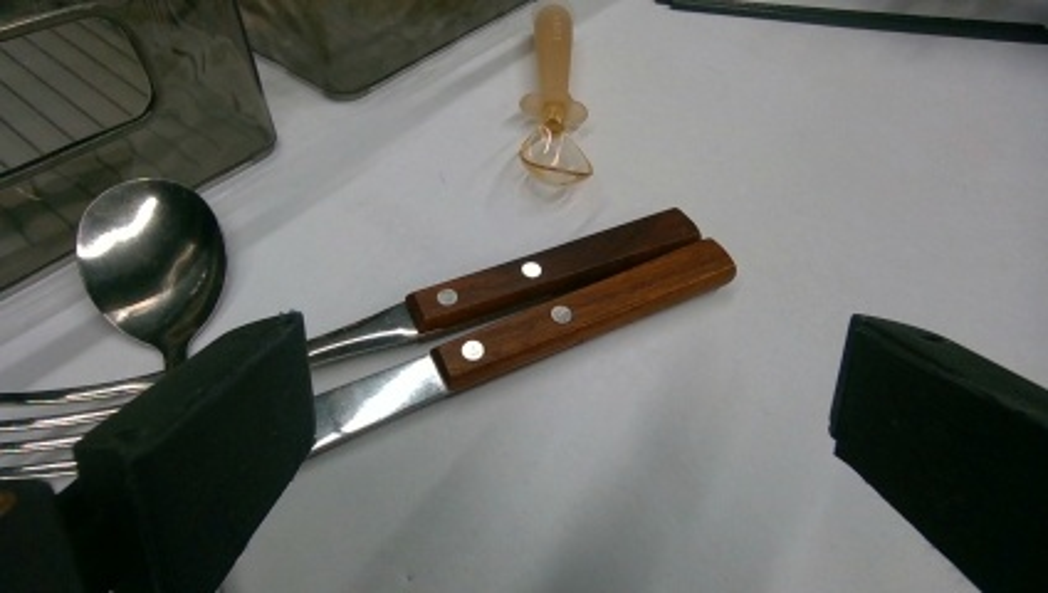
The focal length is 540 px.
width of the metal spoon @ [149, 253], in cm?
Looks like 4.4 centimeters.
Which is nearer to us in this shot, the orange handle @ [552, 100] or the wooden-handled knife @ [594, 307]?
Looks like the wooden-handled knife.
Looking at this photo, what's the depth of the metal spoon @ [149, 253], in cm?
Depth: 14.7 centimeters.
